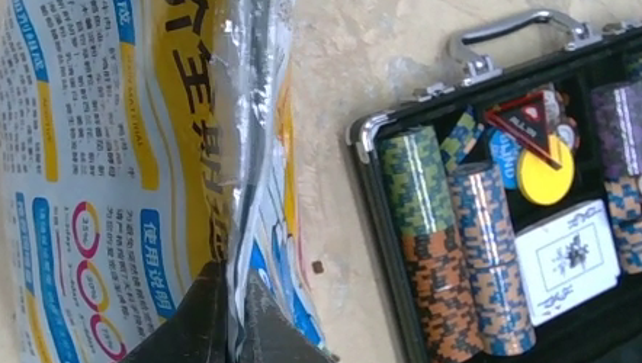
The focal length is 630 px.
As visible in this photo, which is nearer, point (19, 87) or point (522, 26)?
point (19, 87)

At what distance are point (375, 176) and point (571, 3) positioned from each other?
240mm

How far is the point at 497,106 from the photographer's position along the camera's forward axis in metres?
0.473

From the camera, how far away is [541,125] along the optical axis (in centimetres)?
48.3

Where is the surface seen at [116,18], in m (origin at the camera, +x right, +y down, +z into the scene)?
(-0.052, -0.041, 0.155)

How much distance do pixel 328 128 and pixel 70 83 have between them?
26.4 centimetres

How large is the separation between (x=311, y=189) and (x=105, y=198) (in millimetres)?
261

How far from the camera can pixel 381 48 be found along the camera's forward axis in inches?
17.64

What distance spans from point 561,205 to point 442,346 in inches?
6.07

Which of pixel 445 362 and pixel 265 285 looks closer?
pixel 265 285

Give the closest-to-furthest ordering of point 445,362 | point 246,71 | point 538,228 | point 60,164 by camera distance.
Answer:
point 246,71
point 60,164
point 445,362
point 538,228

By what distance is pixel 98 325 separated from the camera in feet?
0.609

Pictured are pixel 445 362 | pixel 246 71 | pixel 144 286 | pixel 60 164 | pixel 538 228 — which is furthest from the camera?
pixel 538 228

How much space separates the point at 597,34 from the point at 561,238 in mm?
153

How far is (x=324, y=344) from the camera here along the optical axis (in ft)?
1.442

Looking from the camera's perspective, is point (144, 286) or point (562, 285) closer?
point (144, 286)

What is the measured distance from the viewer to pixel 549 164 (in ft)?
1.553

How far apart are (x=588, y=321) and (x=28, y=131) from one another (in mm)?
440

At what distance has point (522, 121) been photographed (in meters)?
0.478

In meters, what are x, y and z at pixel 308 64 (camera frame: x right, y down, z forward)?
(-0.010, -0.077, 0.422)

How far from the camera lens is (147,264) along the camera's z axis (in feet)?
0.535

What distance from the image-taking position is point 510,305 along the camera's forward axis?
0.452 meters

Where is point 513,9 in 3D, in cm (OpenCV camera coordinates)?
(14.2, -12.9, 50.0)
